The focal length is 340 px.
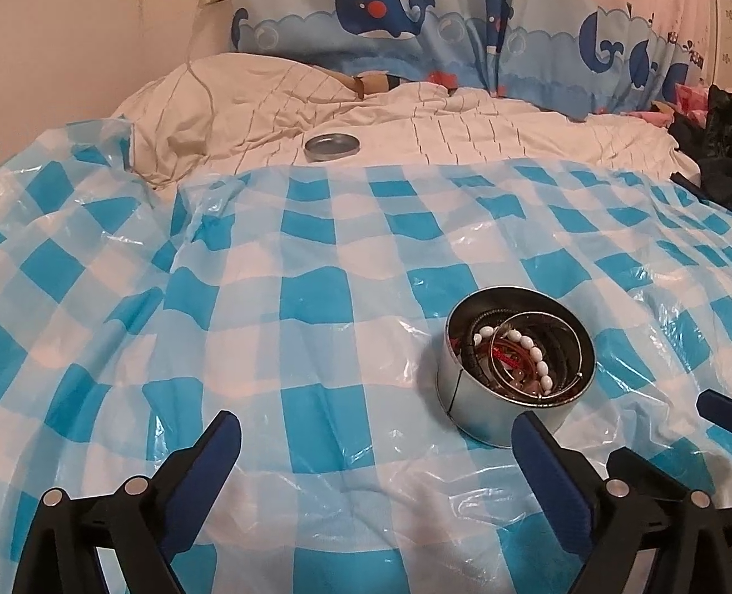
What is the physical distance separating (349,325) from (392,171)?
0.322 m

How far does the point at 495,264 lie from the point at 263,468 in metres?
0.254

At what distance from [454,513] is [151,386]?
20.2 cm

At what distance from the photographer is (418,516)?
0.152m

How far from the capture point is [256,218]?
340mm

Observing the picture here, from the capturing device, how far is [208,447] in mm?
88

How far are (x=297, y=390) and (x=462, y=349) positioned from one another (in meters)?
0.105

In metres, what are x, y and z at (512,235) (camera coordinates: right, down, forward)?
(0.148, -0.064, 0.323)

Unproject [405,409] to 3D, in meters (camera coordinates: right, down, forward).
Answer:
(0.024, 0.068, 0.200)

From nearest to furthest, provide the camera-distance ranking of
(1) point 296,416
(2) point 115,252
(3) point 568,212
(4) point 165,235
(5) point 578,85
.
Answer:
(1) point 296,416, (2) point 115,252, (4) point 165,235, (3) point 568,212, (5) point 578,85

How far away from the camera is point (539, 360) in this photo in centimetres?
19.5

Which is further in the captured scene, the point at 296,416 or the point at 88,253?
the point at 88,253

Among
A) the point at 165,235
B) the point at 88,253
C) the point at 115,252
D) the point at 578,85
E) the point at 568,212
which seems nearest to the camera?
the point at 88,253

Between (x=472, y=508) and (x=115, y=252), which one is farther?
(x=115, y=252)

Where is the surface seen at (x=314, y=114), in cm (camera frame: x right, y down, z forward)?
(-12.1, -42.9, 71.5)

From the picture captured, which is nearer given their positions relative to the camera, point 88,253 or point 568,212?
point 88,253

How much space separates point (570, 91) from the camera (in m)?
0.717

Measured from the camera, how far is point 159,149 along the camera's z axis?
0.506m

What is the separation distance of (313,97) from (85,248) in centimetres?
71.0

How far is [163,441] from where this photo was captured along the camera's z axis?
0.177 metres

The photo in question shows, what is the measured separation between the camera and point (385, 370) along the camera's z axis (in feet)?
0.725

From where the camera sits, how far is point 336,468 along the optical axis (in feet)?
0.575

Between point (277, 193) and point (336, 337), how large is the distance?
234mm
